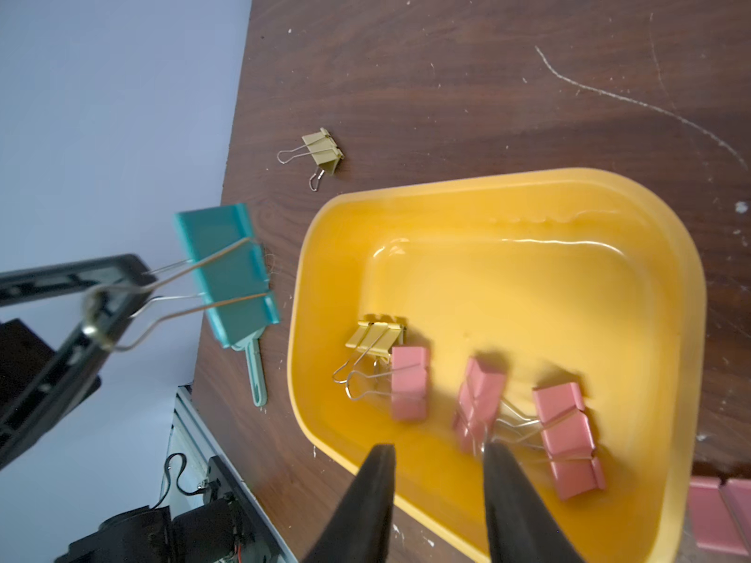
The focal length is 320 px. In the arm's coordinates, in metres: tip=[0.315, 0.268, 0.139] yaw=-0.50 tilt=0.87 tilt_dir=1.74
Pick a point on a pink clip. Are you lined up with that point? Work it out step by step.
Pink clip: at (577, 475)
Spot straight below the gripper: (536, 408)
Offset right in the picture ≈ 0.019 m
Offset up in the picture ≈ -0.030 m
Picture right, in the arm's axes = (cos(yaw), sin(yaw)) = (cos(-0.50), sin(-0.50)) = (0.878, -0.479)
Picture up, in the arm's axes = (-sin(yaw), cos(yaw)) = (0.479, 0.878)
Move = offset right × picture right + offset up × picture up = 0.019 × (0.878, -0.479) + (-0.030) × (0.479, 0.878) = (0.002, -0.035) m
Target = tip + move = (0.315, 0.268) + (0.002, -0.035) = (0.317, 0.233) m
Length of the move = √(0.002² + (-0.035)²) = 0.035 m
Lined up (within 0.02 m)? 0.035 ≥ 0.02, so no
